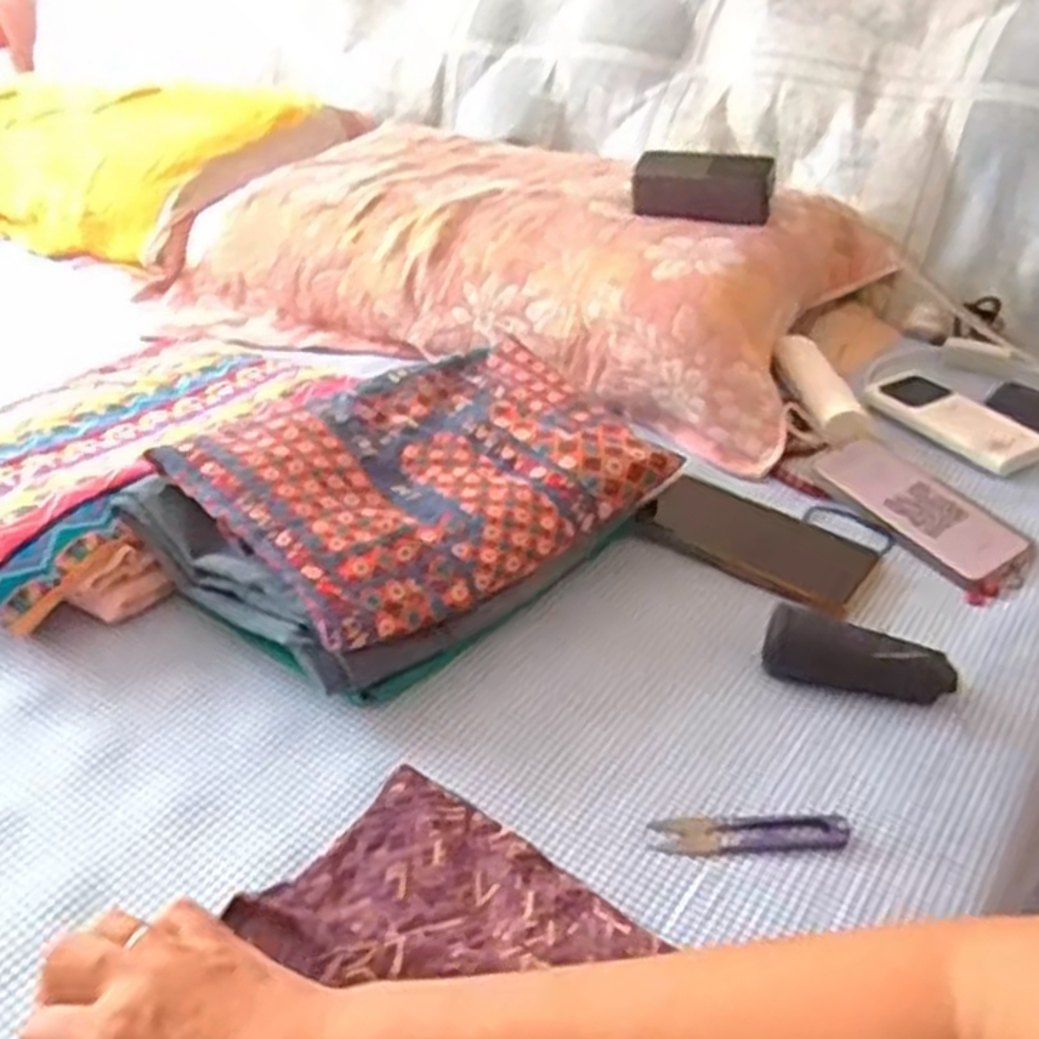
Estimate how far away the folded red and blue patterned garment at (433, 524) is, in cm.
71.3
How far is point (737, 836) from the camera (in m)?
0.543
